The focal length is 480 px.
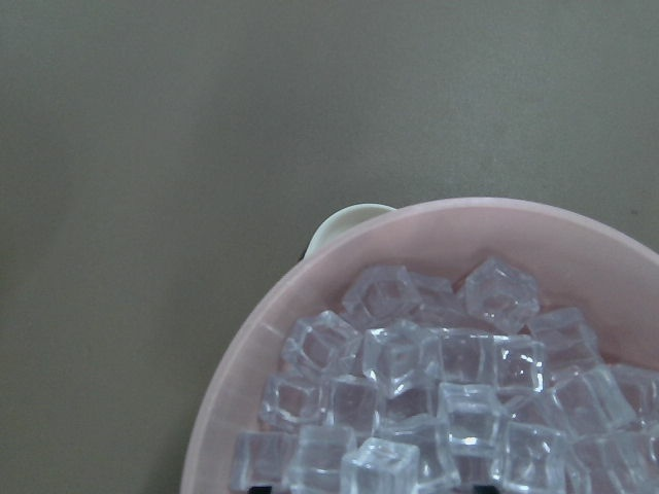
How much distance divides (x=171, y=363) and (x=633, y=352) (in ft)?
0.71

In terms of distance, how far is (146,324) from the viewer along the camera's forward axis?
0.25 m

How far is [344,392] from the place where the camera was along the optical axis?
0.19m

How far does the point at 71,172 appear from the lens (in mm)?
271

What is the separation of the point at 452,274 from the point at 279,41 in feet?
0.62

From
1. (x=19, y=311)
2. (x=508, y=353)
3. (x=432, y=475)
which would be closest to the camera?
(x=432, y=475)

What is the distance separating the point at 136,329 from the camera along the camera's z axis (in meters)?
0.25

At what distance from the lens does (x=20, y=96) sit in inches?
11.07

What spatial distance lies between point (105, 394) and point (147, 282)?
0.198 ft

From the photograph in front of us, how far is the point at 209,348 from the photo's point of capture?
0.25m

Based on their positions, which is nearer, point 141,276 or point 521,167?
point 141,276

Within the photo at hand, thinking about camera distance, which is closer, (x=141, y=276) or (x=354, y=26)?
(x=141, y=276)

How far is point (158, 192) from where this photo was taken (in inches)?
10.68

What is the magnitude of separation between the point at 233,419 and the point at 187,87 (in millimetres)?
207

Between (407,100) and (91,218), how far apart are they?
0.20 m

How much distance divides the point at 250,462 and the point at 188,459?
0.133ft

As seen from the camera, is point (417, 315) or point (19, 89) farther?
point (19, 89)

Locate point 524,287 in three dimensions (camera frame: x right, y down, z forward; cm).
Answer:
(8.3, 1.8, 20.4)

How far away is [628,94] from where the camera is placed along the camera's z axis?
12.02 inches

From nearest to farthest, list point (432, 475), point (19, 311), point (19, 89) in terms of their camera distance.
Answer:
point (432, 475)
point (19, 311)
point (19, 89)

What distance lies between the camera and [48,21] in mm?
295

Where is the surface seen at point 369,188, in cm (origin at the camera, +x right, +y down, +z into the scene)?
(2.2, -3.3, 27.8)

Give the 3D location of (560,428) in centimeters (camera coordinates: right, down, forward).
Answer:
(9.1, 7.2, 18.7)
